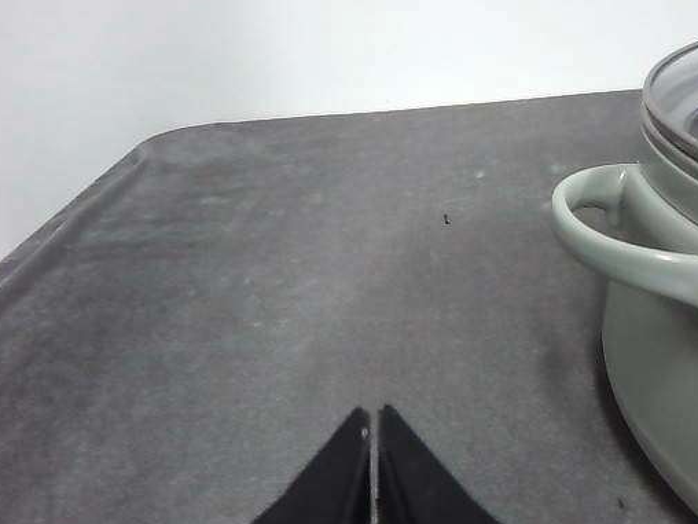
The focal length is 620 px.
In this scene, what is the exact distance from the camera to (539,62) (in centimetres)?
68.5

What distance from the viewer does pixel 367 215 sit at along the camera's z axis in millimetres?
507

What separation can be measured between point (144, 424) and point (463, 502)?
0.888 ft

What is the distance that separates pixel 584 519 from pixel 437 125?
0.51 m

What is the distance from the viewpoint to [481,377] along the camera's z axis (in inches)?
12.59

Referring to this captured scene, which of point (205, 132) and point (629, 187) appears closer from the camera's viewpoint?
point (629, 187)

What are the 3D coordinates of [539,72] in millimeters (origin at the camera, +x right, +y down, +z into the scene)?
(212, -211, 690)

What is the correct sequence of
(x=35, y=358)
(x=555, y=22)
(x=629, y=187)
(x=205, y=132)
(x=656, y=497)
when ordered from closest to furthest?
(x=629, y=187)
(x=656, y=497)
(x=35, y=358)
(x=555, y=22)
(x=205, y=132)

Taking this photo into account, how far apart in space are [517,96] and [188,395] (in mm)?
529

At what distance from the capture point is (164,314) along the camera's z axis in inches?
16.35

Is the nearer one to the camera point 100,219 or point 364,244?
point 364,244

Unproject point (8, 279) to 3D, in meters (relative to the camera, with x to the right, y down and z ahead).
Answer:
(-0.254, 0.014, 0.484)

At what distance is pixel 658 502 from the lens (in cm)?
24.2

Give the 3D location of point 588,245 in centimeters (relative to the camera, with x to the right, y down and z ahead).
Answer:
(7.1, -0.5, 18.1)

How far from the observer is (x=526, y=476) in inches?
10.31

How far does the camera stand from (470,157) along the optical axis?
1.926 ft

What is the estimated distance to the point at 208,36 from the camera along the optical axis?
716 millimetres

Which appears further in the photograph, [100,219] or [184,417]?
[100,219]

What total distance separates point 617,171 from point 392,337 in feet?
0.57

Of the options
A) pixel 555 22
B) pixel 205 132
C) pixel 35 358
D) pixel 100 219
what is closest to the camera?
pixel 35 358

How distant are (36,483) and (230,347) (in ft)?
0.39

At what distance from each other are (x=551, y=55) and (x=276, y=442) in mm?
555

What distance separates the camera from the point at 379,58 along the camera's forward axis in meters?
0.70
